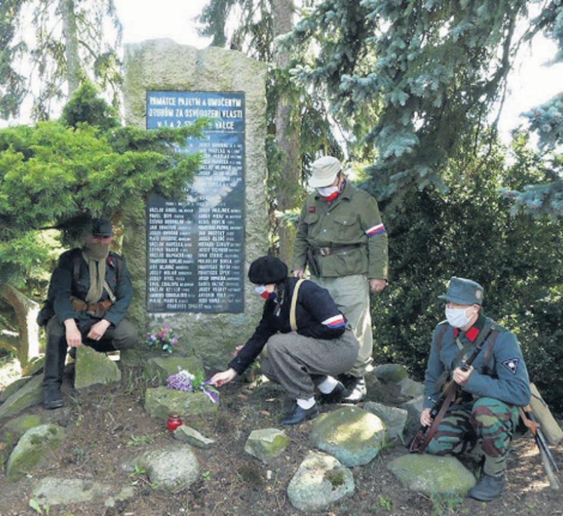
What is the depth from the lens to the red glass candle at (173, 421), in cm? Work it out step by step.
Edge pixels: (166, 428), (180, 416)
Actual size parallel to the image plane ≈ 13.2 cm
Size in pixels = sqrt((180 - 166)^2 + (428 - 416)^2) = 18 px
Focal length ≈ 600 px
Depth = focal length * actual size / size in pixels = 600 * 13.2 / 18 = 440.0 cm
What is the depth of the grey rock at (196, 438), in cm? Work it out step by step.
Edge pixels: (175, 429), (212, 445)
Actual size parallel to the image plane ≈ 28.6 cm
Size in pixels = sqrt((212 - 175)^2 + (445 - 429)^2) = 40 px
Depth = focal length * actual size / size in pixels = 600 * 28.6 / 40 = 429.0 cm
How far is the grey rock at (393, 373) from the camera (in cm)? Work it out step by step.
Edge pixels: (374, 373), (407, 373)
Actual size parallel to the image plane ≈ 34.1 cm
Size in pixels = 407 - 374 = 33 px
Depth = focal length * actual size / size in pixels = 600 * 34.1 / 33 = 620.0 cm
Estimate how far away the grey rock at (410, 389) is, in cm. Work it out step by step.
Edge pixels: (397, 384), (423, 384)
Actual size parallel to the image plane ≈ 24.4 cm
Size in pixels = 423 - 397 = 26 px
Depth = focal length * actual size / size in pixels = 600 * 24.4 / 26 = 563.1 cm
